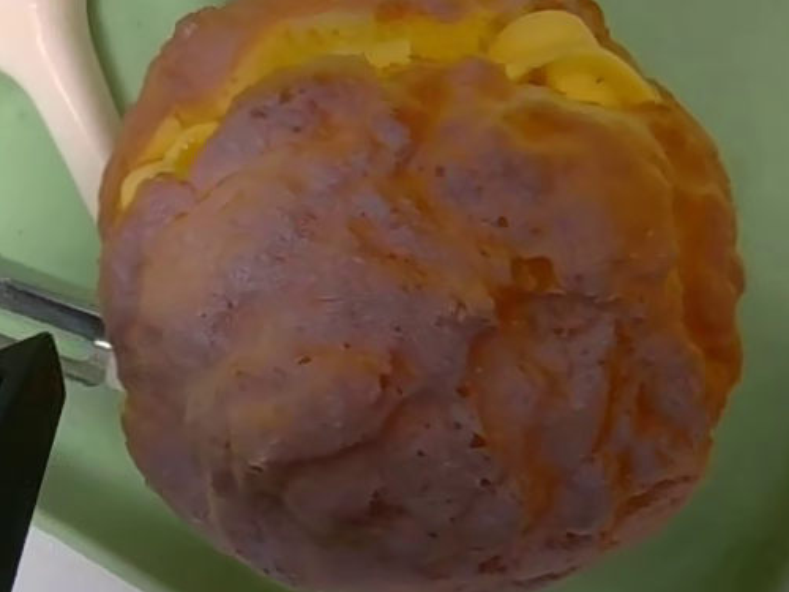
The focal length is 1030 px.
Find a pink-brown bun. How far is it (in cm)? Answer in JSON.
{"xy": [433, 278], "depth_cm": 9.3}
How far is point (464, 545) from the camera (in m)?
0.099
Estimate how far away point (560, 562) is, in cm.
10.6
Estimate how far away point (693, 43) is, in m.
0.137
